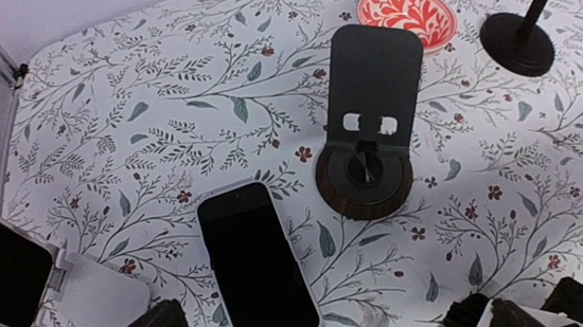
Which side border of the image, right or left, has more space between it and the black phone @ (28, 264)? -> right
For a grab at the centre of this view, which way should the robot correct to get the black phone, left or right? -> left
